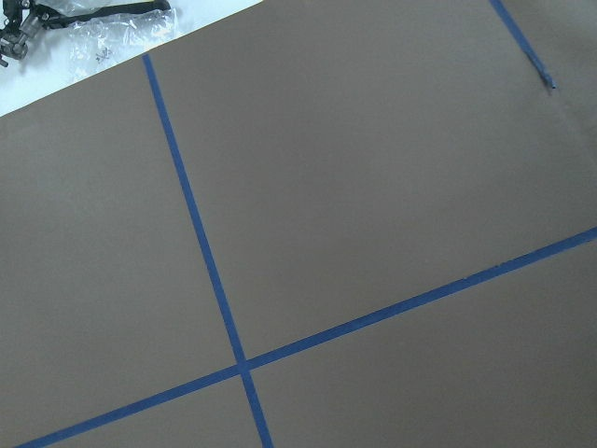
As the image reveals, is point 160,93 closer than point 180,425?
No

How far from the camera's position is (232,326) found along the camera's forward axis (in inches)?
17.47

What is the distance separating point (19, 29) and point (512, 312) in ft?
2.53

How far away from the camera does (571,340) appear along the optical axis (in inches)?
15.40

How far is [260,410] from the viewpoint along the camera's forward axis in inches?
16.56

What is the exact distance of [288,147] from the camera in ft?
1.57

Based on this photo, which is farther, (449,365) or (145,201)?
(145,201)

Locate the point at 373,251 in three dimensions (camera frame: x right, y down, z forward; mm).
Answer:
(75, 25, 438)

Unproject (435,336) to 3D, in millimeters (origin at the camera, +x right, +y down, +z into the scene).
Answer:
(129, 104, 411)

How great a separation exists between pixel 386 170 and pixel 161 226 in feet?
0.83

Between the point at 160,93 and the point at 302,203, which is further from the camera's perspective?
the point at 160,93

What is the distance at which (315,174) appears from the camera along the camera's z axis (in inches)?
18.39

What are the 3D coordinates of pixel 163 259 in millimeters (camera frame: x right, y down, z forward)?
(-147, 36, 473)

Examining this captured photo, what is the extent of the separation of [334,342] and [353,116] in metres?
0.24

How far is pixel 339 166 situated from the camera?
0.47 meters

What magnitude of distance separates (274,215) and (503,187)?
0.23 metres

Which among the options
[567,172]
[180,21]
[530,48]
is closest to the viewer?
[567,172]

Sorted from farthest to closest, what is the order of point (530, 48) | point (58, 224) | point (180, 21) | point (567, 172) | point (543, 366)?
point (180, 21) > point (58, 224) > point (530, 48) > point (567, 172) > point (543, 366)

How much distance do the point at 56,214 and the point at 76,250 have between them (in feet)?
0.18

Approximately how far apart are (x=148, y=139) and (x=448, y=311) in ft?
1.25

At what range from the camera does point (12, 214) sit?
20.34 inches

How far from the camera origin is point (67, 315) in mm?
476

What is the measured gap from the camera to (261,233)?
1.514 ft
